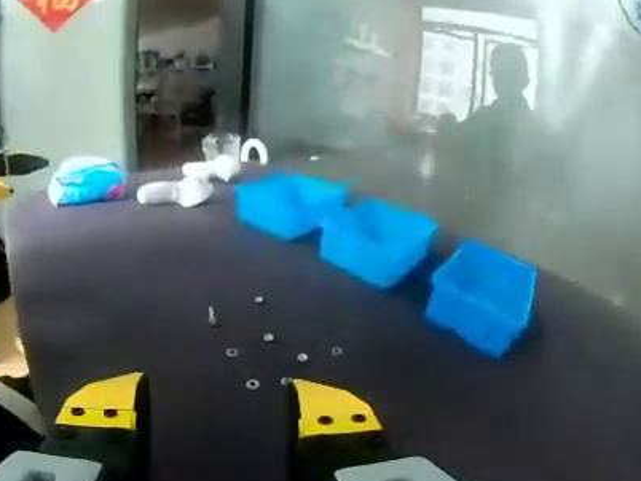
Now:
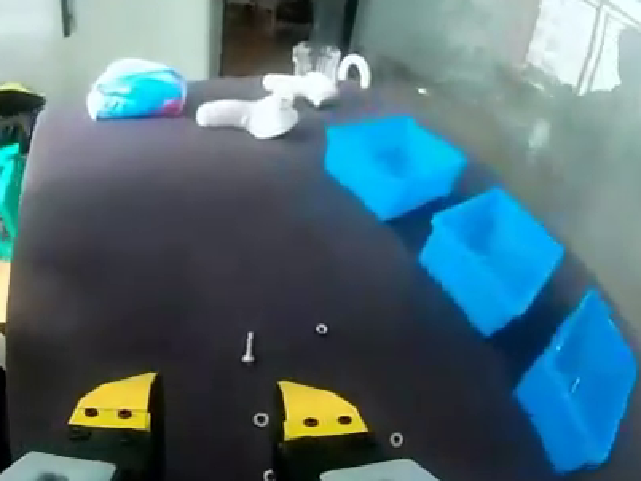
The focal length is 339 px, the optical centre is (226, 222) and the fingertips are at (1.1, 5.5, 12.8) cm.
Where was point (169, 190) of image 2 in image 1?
[128, 243]
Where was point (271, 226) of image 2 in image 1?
[208, 255]
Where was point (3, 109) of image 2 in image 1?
[14, 169]
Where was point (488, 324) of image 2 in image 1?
[385, 279]
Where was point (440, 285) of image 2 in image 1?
[340, 267]
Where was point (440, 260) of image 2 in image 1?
[335, 249]
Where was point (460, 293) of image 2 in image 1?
[355, 267]
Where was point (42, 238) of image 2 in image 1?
[33, 288]
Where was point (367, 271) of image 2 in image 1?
[283, 269]
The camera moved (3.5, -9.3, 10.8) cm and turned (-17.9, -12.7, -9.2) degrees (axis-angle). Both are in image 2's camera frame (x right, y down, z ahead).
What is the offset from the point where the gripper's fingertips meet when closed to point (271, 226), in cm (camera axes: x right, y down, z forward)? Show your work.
In image 1: (208, 255)
Lens distortion: small
Corrected for the turn = (208, 255) rotated by (17.9, 12.7, 9.2) degrees = (288, 150)
Parallax in y = 150 - 226 = -76 px
Pixels from centre = 150 - 222 = -72 px
Depth = (focal length × move down - pixels from centre × move ahead) / parallax = (339 × (-9.3) - (-72) × 10.8) / (-76) = (-3152.7 - (-777.6)) / (-76) = -2375.1 / (-76) = 31.3 cm
Right of the camera = (x - centre x) × depth / focal length = (271 - 226) × 31.3 / 339 = 4.2 cm
Down from the camera = (y - centre y) × depth / focal length = (226 - 222) × 31.3 / 339 = 0.4 cm
Offset = (right, down, depth) - fingertips = (4.2, 0.4, 31.3) - (1.1, 5.5, 12.8) = (3.1, -5.1, 18.5) cm
Between the fingers? no
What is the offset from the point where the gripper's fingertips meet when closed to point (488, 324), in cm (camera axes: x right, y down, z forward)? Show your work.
In image 1: (385, 279)
Lens distortion: too large to triangulate
Depth by eye ≈ 21.7 cm
Right of the camera ≈ 22.6 cm
Down from the camera ≈ 8.8 cm
Offset = (right, down, depth) - fingertips = (22.6, 8.8, 21.7) - (1.1, 5.5, 12.8) = (21.5, 3.3, 8.9) cm
Between the fingers? no
